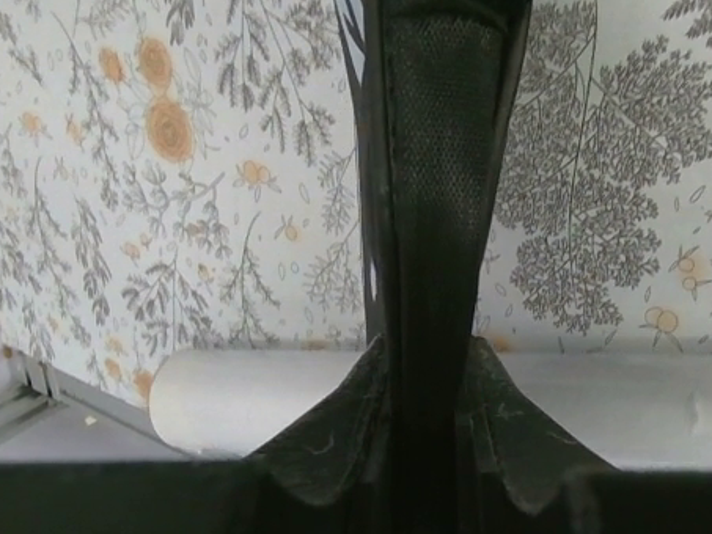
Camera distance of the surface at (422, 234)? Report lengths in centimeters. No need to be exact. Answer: 11 centimeters
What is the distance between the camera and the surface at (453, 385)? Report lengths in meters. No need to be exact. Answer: 0.11 meters
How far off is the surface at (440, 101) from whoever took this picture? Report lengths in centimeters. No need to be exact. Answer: 11 centimeters
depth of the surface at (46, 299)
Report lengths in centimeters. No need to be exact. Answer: 59 centimeters
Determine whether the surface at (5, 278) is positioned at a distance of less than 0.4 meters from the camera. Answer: no
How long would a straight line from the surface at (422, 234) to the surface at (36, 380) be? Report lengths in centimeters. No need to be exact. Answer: 67 centimeters
